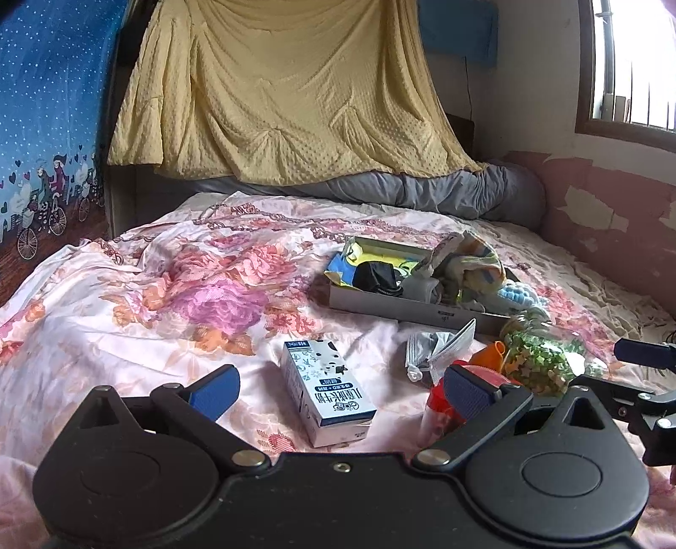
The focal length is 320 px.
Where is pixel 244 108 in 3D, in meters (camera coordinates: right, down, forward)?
(-0.400, -0.760, 1.102)

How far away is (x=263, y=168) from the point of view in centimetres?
110.9

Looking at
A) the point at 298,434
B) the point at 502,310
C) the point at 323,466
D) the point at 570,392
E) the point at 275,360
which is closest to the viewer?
the point at 323,466

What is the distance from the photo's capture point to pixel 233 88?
107.4 cm

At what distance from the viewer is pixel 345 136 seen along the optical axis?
1.22 m

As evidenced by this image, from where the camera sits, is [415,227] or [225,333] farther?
[415,227]

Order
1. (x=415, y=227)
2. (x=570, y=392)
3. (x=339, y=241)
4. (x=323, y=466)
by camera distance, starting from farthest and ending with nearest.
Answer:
(x=415, y=227), (x=339, y=241), (x=570, y=392), (x=323, y=466)

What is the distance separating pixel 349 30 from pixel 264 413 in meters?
1.72

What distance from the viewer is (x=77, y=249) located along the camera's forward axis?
36.9 centimetres

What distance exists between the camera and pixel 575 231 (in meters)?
1.08

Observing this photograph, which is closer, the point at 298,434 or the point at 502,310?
the point at 298,434

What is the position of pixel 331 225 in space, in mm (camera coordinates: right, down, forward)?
(-26, -168, 777)

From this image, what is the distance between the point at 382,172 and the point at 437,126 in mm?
433

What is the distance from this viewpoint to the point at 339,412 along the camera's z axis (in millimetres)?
242

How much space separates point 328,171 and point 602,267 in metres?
1.16

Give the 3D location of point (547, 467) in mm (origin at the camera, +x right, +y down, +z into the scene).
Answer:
(45, 38, 51)

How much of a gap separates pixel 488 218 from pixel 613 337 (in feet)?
3.07

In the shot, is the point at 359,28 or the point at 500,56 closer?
the point at 359,28

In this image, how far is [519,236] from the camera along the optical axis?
3.628ft

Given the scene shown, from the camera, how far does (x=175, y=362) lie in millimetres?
245

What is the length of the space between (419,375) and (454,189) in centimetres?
112.1

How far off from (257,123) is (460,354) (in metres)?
1.18

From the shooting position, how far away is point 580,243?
1055 millimetres
